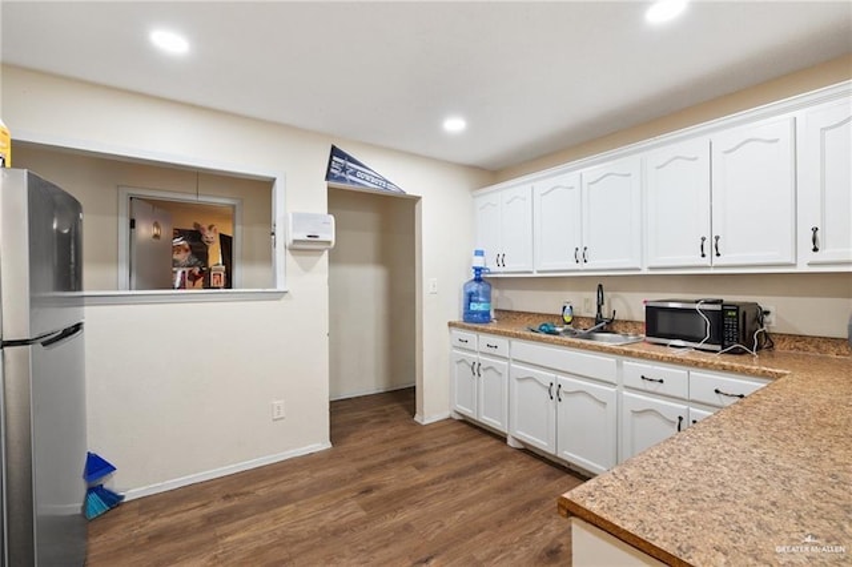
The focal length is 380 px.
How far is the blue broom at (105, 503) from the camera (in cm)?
206.6
